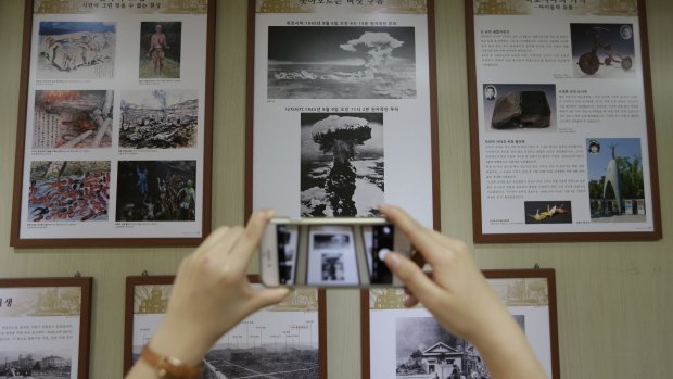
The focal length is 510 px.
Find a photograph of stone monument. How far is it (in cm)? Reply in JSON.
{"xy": [616, 180], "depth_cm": 123.2}
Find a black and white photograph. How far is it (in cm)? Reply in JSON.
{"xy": [341, 62], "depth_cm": 122.7}
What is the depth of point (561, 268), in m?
1.22
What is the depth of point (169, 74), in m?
1.22
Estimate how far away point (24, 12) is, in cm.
123.1
